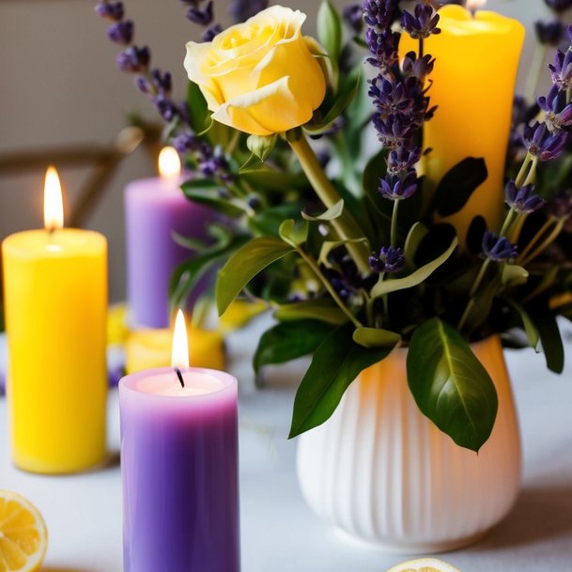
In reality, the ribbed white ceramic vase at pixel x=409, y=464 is 13.2cm wide.
